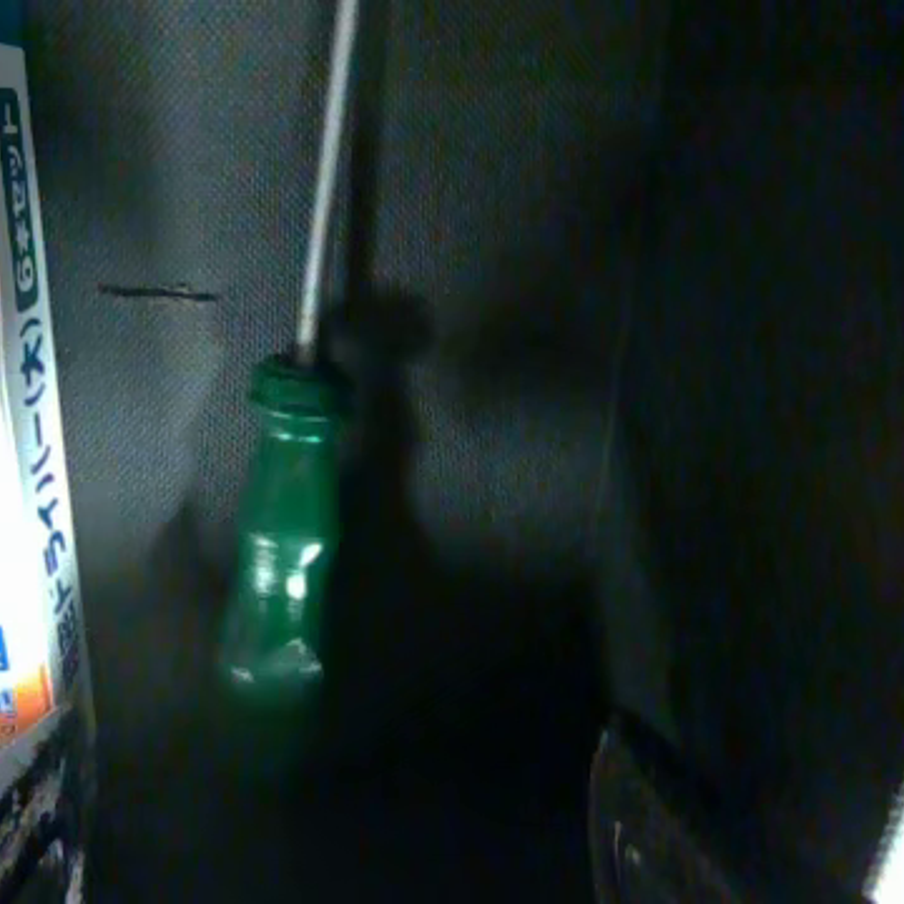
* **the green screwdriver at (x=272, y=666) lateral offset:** 0.013 m left
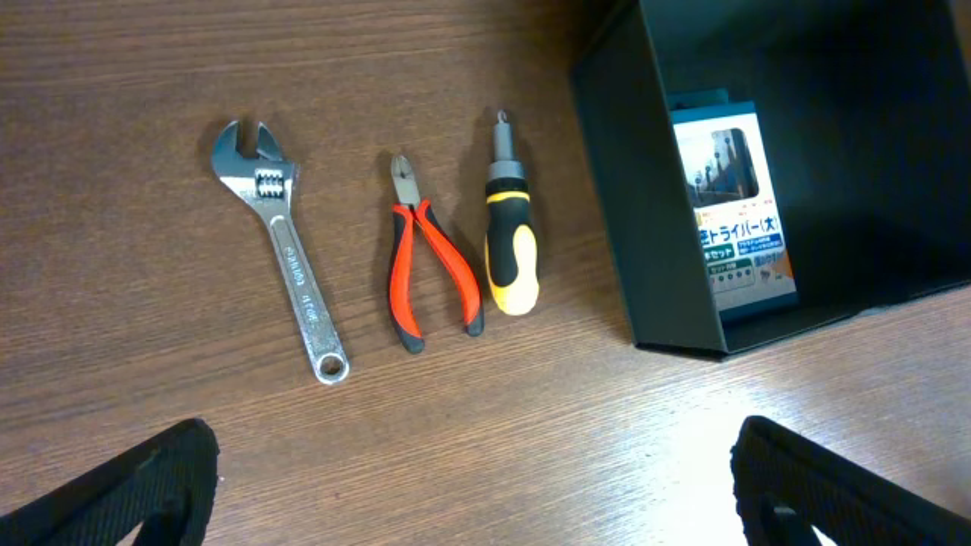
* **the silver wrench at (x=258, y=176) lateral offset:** 0.120 m left
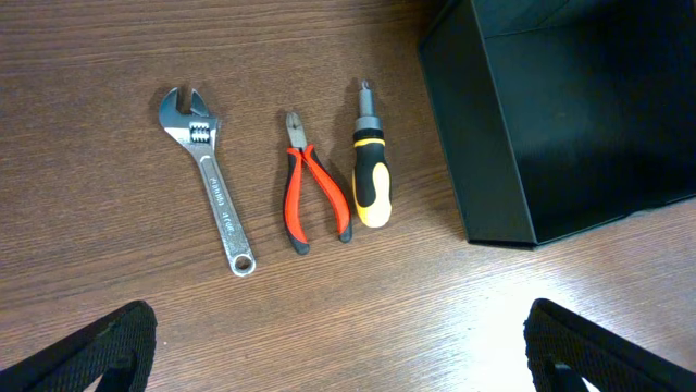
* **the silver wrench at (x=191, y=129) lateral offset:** 0.116 m left
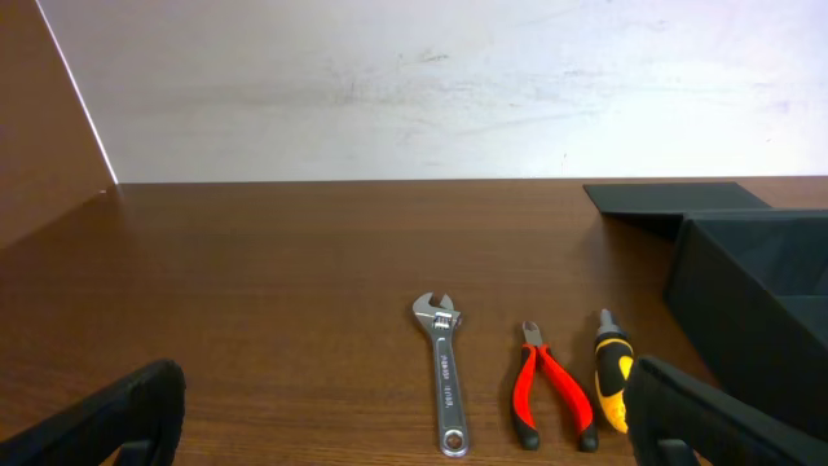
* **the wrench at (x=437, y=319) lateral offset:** 0.019 m right
